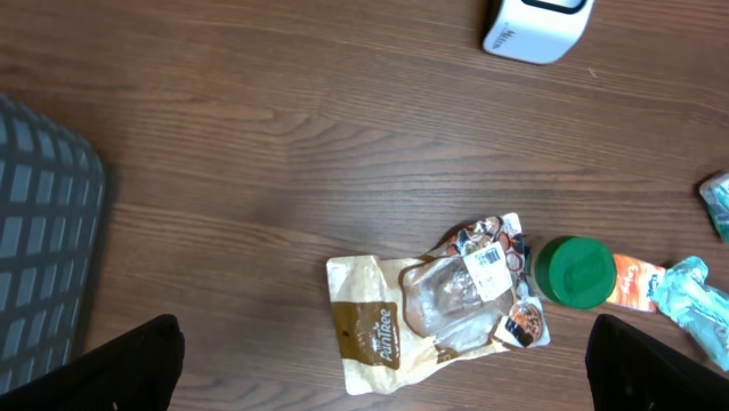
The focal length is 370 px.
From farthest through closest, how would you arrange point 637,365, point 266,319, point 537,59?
point 537,59 → point 266,319 → point 637,365

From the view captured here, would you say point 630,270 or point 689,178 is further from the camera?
point 689,178

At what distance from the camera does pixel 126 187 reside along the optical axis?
1.259 feet

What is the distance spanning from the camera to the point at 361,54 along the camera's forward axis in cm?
41.2

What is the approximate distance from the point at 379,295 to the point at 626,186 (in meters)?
0.322

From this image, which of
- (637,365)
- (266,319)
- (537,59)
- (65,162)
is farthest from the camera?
(537,59)

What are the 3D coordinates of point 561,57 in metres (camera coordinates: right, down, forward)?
(0.232, -0.174, 0.432)

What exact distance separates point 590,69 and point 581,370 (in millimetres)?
458

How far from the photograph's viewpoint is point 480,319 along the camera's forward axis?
38.6 centimetres

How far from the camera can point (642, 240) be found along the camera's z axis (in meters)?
0.427

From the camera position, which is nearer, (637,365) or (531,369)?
(637,365)

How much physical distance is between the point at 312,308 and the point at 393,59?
287mm

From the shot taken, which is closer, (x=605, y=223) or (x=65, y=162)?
(x=65, y=162)

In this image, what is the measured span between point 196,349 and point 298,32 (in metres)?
0.356

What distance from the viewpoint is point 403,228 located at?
40.5 centimetres

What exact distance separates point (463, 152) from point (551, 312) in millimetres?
201

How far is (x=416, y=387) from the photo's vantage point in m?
0.396

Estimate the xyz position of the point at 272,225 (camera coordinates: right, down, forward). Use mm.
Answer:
(-98, 21, 394)

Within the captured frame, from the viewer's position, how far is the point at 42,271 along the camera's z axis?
275mm

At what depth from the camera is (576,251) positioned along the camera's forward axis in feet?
1.087

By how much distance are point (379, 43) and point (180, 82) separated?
0.219 meters

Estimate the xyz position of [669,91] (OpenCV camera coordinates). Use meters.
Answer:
(0.368, -0.137, 0.441)

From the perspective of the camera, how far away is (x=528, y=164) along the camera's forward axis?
421 millimetres
